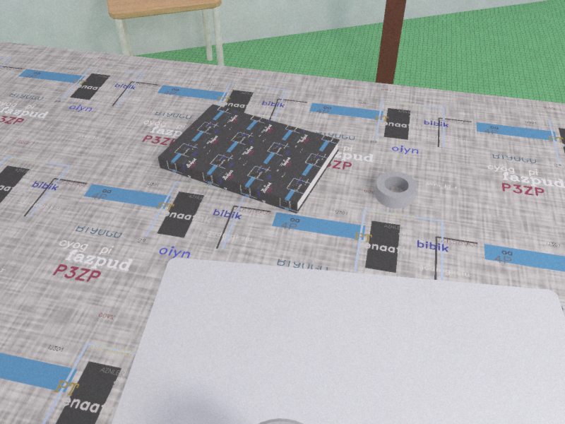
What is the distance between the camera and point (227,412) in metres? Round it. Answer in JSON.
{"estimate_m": 0.50}
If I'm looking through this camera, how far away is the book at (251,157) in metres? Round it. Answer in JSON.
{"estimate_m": 0.75}
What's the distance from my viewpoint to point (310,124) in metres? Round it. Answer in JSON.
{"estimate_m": 0.84}
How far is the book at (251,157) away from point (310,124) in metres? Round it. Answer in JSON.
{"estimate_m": 0.14}
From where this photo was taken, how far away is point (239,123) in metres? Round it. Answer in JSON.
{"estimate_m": 0.81}
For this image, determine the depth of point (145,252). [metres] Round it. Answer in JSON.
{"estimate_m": 0.65}
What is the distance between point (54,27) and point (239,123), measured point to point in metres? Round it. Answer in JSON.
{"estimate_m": 2.12}
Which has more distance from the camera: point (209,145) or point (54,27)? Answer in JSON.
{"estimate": "point (54,27)"}
